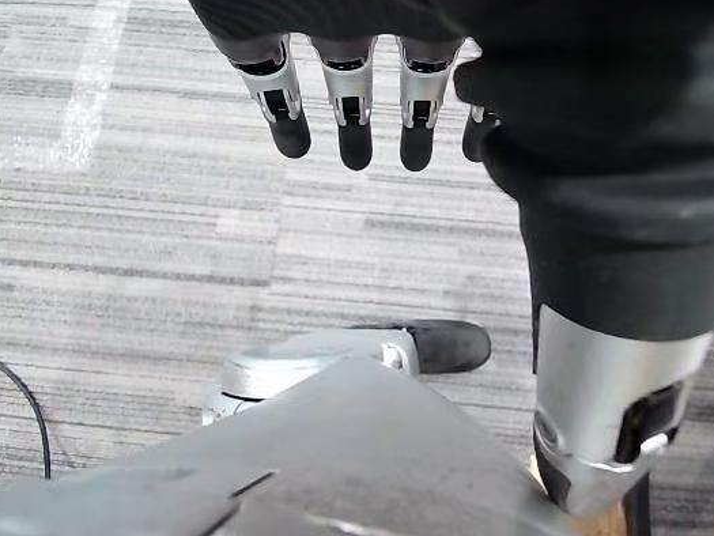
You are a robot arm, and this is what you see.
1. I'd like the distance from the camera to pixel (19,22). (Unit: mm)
710 mm.
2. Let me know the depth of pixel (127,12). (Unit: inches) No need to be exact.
27 in.
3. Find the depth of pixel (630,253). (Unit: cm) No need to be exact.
6 cm.
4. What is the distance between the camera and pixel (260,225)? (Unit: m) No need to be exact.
0.59 m.
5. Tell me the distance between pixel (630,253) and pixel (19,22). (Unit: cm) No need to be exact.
96 cm.
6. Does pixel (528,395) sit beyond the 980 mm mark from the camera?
No.
